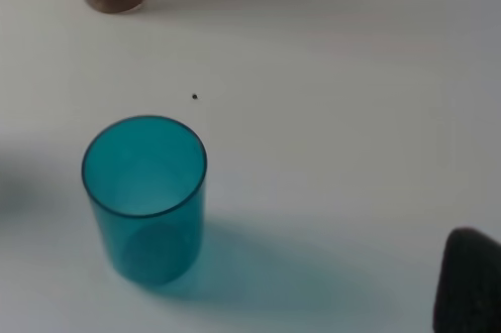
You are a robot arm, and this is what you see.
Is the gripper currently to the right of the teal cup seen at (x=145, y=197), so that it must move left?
Yes
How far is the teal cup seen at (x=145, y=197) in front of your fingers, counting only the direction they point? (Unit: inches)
10.1 inches
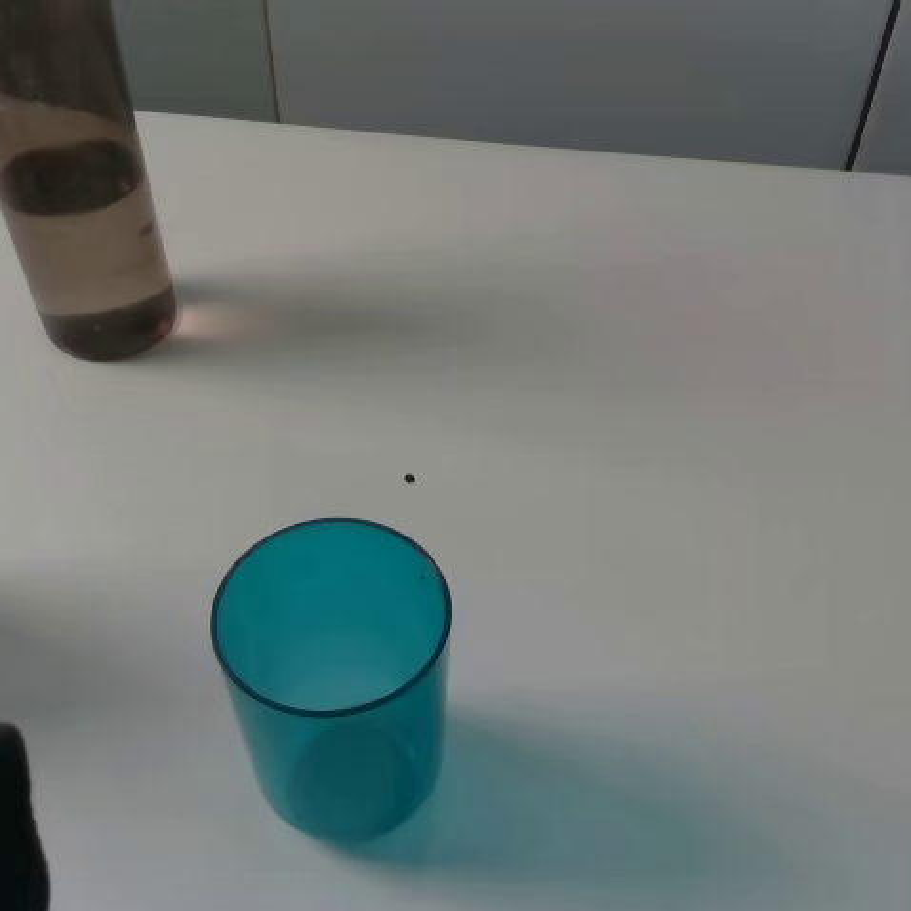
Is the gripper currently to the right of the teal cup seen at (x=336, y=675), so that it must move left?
Yes
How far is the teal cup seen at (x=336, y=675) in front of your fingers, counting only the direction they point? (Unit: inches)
9.9 inches
